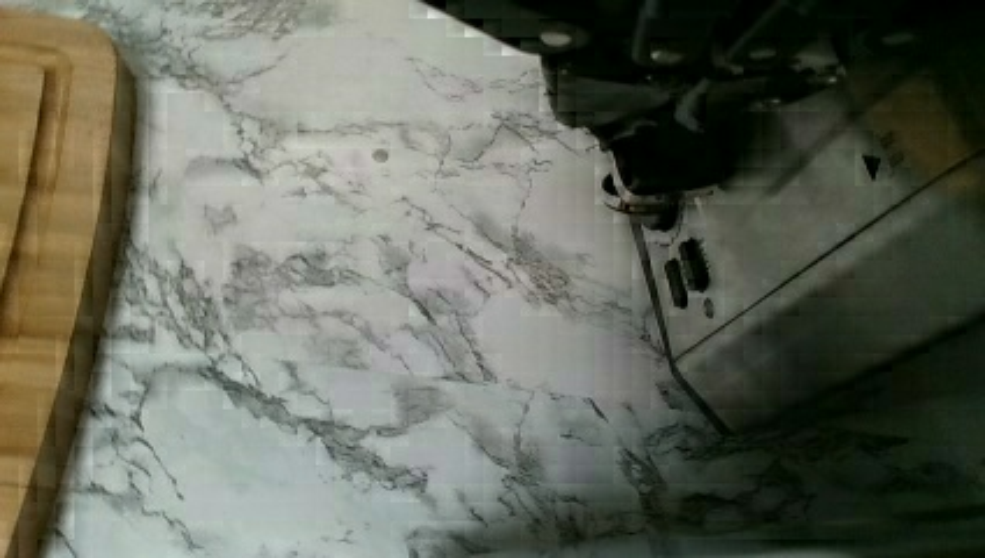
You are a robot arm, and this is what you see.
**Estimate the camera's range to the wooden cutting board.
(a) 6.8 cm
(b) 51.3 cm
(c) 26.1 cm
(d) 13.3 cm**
c

